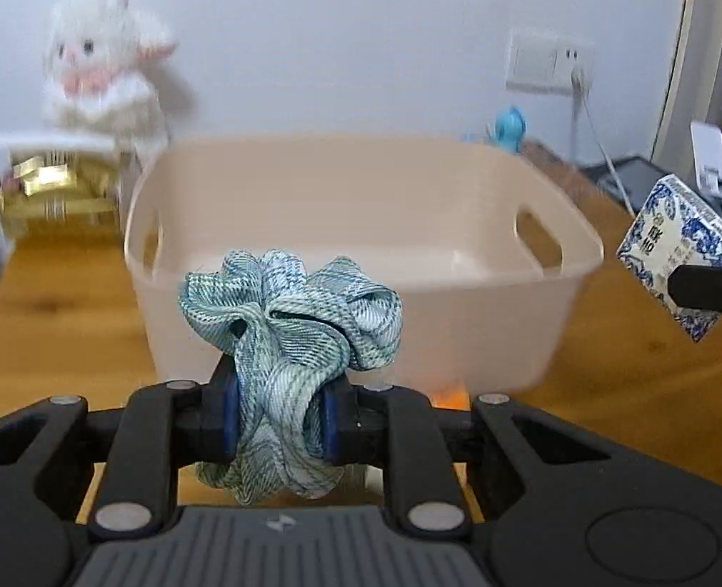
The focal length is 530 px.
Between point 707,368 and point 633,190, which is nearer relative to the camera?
point 707,368

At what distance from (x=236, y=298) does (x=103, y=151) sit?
357 mm

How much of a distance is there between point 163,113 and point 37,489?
0.65 metres

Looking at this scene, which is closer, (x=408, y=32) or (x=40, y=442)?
(x=40, y=442)

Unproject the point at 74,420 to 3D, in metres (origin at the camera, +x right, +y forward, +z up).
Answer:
(-0.050, 0.084, -0.024)

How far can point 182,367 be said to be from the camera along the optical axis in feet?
0.93

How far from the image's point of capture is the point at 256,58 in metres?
0.61

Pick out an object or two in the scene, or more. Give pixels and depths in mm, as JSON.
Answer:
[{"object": "green plaid scrunchie", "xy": [291, 322], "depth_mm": 136}, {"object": "gold packet", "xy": [52, 186], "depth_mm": 429}, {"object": "beige plastic basket", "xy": [552, 318], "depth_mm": 308}, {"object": "white plush lamb", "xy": [106, 68], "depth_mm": 469}]

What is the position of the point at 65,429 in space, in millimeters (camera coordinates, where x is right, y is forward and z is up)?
(-50, 79, -25)

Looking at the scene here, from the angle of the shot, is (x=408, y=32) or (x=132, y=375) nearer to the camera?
(x=132, y=375)

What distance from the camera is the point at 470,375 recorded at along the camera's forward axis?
12.70 inches

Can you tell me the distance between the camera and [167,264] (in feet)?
1.24

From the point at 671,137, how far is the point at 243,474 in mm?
1040

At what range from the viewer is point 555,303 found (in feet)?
0.98

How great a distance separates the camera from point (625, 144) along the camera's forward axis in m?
0.88

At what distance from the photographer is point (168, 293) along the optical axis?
0.25 metres

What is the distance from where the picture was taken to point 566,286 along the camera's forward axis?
291 mm

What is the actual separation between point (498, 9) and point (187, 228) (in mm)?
545
